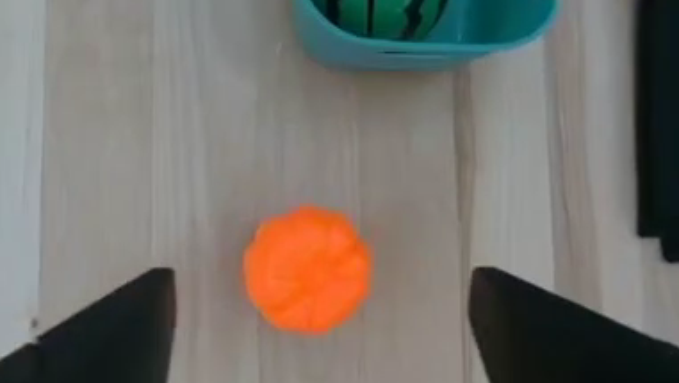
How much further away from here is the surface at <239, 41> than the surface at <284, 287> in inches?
1.6

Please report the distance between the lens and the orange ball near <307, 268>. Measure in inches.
8.7

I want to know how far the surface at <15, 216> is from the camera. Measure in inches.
9.1

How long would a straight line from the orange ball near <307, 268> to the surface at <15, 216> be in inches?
5.0

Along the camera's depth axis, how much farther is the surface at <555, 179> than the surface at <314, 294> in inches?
2.7

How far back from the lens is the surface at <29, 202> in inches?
9.1

